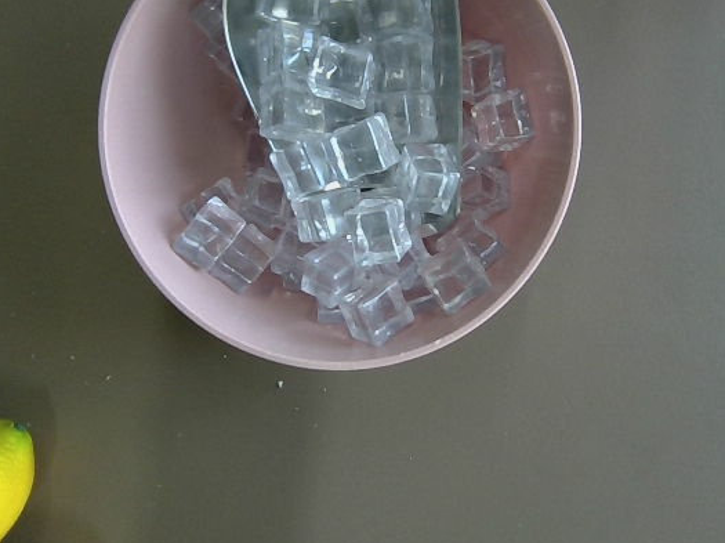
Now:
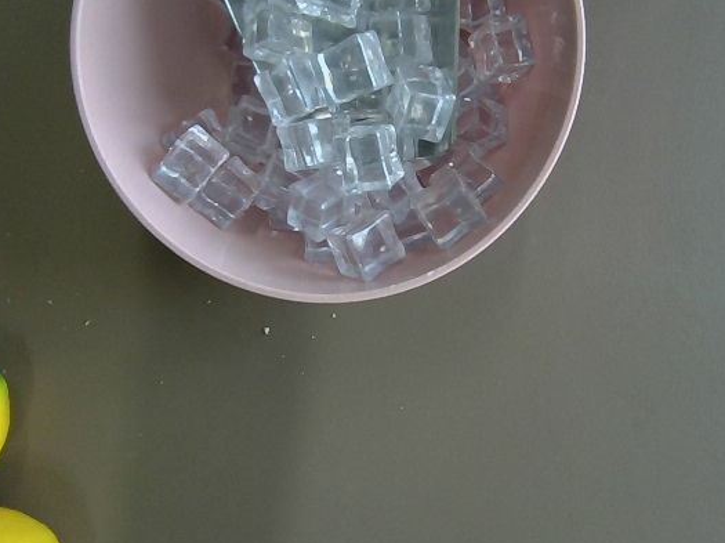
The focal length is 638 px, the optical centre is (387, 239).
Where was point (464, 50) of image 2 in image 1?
[467, 121]
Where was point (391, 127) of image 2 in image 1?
[399, 202]
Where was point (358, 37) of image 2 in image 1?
[367, 122]
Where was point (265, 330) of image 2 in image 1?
[279, 384]
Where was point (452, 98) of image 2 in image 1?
[456, 176]
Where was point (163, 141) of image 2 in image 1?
[183, 210]
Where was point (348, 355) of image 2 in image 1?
[359, 408]
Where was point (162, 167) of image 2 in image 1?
[183, 237]
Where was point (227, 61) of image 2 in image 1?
[242, 130]
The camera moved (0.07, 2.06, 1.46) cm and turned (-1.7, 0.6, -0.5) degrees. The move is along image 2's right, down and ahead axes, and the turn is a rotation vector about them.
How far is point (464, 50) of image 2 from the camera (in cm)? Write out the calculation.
In image 1: (467, 121)
Lens distortion: small
With the camera's turn undone = (467, 121) rotated by (1.7, -0.6, 0.5) degrees = (462, 102)
Shift in y = 102 - 50 = 52 px
Pixels from centre = 102 - 239 = -137 px
Depth = (focal length · move down - pixels from centre · move ahead) / shift = (638 · 2.06 - (-137) · 1.46) / 52 = (1314.28 - (-200.02)) / 52 = 1514.3 / 52 = 29.1 cm
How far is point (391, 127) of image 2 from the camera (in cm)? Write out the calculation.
In image 1: (399, 202)
Lens distortion: small
With the camera's turn undone = (399, 202) rotated by (1.7, -0.6, 0.5) degrees = (393, 183)
Shift in y = 183 - 127 = 56 px
Pixels from centre = 183 - 239 = -56 px
Depth = (focal length · move down - pixels from centre · move ahead) / shift = (638 · 2.06 - (-56) · 1.46) / 56 = (1314.28 - (-81.76)) / 56 = 1396.04 / 56 = 24.9 cm
